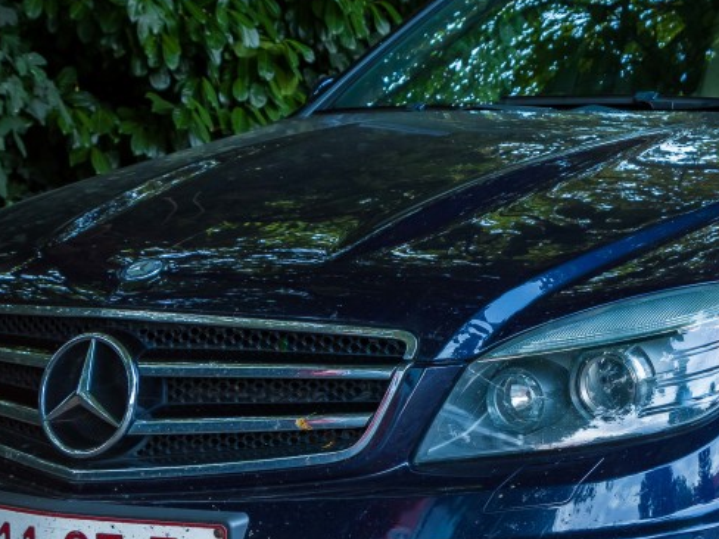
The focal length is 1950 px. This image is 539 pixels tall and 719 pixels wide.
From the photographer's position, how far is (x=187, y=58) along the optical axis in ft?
24.0

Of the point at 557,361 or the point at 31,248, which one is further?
the point at 31,248

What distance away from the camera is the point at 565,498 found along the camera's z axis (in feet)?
8.71

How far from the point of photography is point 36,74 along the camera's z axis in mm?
6998

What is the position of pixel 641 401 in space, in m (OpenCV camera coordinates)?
(0.39, 0.18, 2.69)

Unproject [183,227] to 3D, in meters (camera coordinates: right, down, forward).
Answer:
(-0.29, -0.07, 3.28)

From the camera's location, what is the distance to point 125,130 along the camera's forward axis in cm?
721

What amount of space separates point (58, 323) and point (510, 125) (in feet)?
3.63

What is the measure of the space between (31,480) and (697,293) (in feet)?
3.46

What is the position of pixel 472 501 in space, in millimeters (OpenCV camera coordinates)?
(155, 321, 2694)

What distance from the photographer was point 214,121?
7.36 metres

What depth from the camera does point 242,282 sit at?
117 inches

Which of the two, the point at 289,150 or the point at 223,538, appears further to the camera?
the point at 289,150

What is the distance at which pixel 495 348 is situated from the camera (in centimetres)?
275

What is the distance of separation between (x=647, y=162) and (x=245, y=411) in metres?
0.90

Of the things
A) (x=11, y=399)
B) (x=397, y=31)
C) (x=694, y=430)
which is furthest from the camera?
(x=397, y=31)

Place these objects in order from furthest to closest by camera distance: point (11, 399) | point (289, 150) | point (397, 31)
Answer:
point (397, 31), point (289, 150), point (11, 399)

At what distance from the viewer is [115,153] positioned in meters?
7.36

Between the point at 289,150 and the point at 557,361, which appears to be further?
the point at 289,150

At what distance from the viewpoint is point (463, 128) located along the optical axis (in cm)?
383

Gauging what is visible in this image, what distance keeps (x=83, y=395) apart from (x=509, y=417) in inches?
26.2

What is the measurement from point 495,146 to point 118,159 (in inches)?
155

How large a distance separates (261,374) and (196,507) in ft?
0.69
